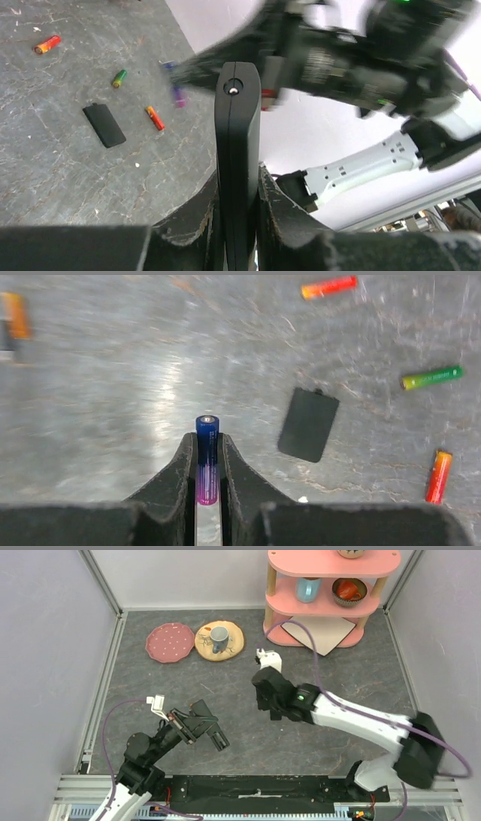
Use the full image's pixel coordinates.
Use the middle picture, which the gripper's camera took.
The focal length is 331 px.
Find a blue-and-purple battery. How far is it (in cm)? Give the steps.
Pixel: (207, 460)
Edge pixels: (207, 415), (207, 505)
Size in the image = 505 - 415 = 90 px
Actual size: about 4.3 cm
Distance from the camera = focal length * actual size / size in the image = 331 * 4.3 / 90 = 15.8 cm
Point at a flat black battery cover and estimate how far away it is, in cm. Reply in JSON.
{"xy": [308, 424], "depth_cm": 27.6}
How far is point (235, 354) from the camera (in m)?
0.287
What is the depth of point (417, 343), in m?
0.265
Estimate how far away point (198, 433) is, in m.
0.146
